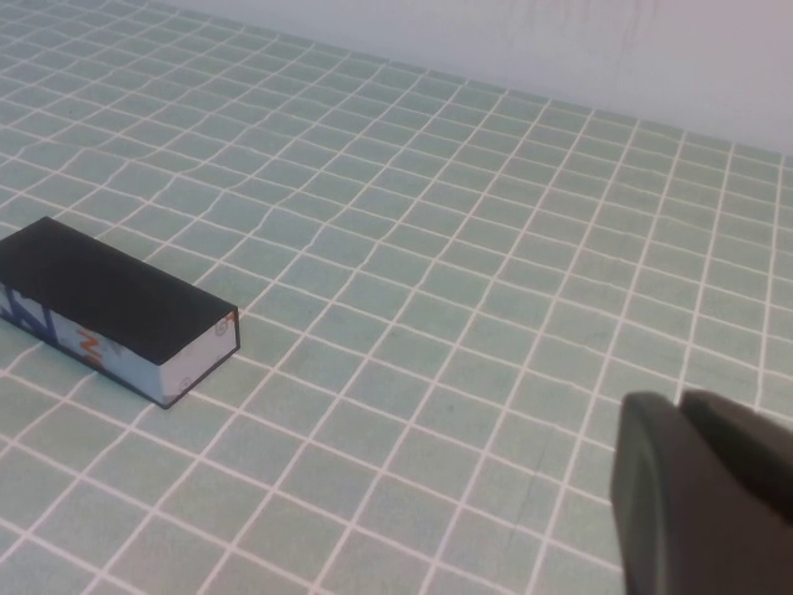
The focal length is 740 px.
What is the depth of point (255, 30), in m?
0.914
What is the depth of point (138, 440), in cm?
42.5
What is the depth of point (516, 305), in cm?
54.2
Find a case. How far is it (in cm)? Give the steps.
Position in the image: (115, 311)
Opposite edges: (87, 364), (136, 259)
Span in the image = sqrt((136 - 87)**2 + (364 - 259)**2) = 116 px
Physical span ~ 7.7 cm
Distance from the camera = focal length * physical span / span in the image = 740 * 7.7 / 116 = 49.1 cm
